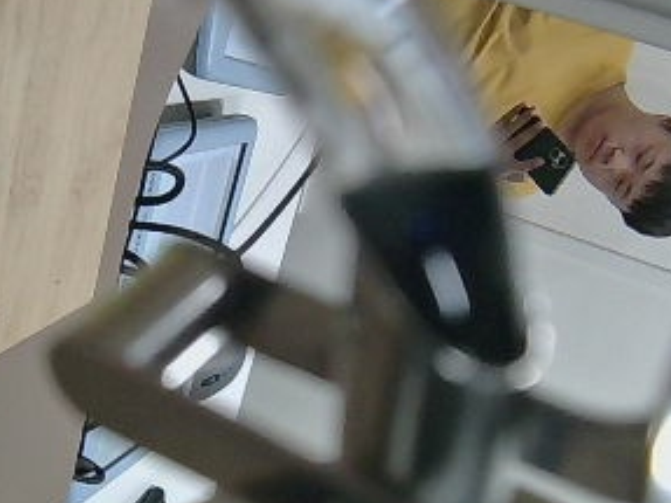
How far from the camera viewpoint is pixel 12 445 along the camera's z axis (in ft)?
1.616

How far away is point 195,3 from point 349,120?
39.5 centimetres

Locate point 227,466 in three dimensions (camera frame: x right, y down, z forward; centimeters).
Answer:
(-1.5, 3.0, 14.7)

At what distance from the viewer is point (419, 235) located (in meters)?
0.125

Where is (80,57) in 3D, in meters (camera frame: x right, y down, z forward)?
(-0.094, -0.071, 0.398)

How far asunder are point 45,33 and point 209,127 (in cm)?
43.8

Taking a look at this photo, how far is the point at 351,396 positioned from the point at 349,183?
0.102 feet

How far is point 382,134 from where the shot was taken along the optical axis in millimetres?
124

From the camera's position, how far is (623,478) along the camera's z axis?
14.4 cm

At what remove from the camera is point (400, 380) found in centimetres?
13.3

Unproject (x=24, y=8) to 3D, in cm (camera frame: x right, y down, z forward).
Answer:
(-10.1, -7.9, 35.1)

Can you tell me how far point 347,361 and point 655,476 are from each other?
4.3 centimetres

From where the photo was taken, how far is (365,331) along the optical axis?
134mm

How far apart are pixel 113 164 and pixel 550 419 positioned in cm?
34.2

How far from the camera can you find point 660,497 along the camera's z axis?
0.142 m

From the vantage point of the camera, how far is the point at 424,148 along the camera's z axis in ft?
0.402

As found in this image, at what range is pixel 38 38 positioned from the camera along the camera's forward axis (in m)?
0.365
